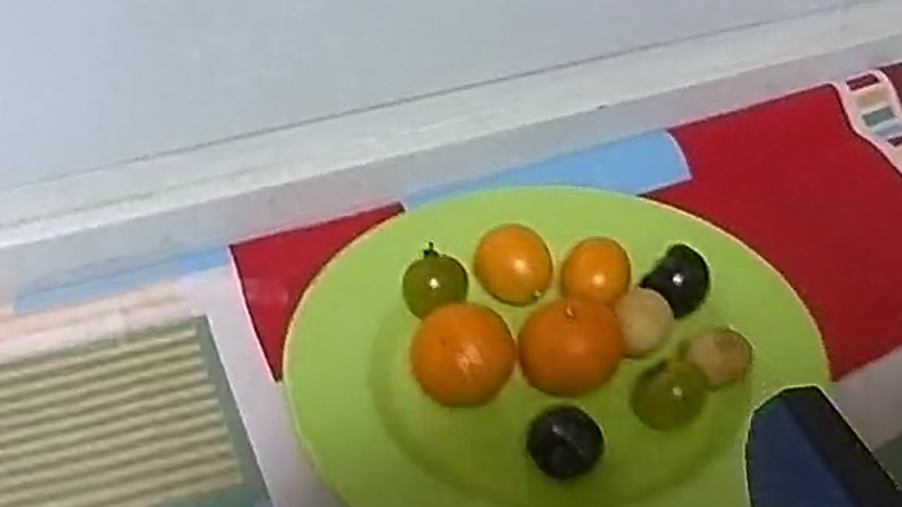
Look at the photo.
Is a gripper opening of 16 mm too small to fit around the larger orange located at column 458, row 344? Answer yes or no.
yes
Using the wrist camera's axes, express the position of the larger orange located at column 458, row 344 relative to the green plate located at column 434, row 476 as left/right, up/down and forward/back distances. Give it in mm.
right 10 mm; up 43 mm; forward 26 mm
